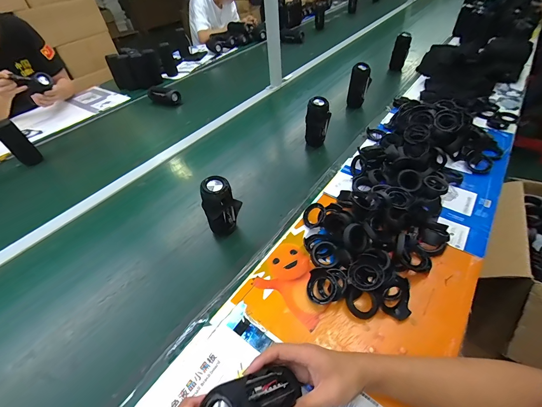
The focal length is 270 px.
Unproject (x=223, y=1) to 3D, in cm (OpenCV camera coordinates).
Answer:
(-37.0, -157.8, 212.7)

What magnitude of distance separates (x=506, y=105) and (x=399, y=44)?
1.721ft

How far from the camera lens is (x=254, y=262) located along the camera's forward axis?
595 millimetres

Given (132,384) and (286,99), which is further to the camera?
(286,99)

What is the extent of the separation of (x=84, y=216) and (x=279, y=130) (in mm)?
931

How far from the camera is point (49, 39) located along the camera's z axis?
208.6 centimetres

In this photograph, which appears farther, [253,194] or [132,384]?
[253,194]

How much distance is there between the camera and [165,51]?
57.32 inches

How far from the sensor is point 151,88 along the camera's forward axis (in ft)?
4.174

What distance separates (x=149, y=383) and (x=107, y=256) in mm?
545

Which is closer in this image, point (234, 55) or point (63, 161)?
point (63, 161)

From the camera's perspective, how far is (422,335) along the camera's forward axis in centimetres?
47.2

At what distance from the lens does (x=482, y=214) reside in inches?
25.24

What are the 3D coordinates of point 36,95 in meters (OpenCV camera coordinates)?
(-0.973, -0.446, 1.126)

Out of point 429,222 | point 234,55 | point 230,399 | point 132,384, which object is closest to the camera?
point 230,399

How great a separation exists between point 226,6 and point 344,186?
214.4 centimetres

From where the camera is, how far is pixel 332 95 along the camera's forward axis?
1.223m

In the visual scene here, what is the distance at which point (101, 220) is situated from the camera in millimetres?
851

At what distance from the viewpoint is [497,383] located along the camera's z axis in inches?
14.03

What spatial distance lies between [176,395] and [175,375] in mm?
30

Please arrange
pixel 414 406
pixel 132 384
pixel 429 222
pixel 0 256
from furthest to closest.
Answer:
pixel 0 256 > pixel 429 222 > pixel 132 384 > pixel 414 406

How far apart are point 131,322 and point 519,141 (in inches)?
92.80

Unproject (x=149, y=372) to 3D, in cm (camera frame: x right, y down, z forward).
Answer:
(-20.4, 28.5, 45.7)
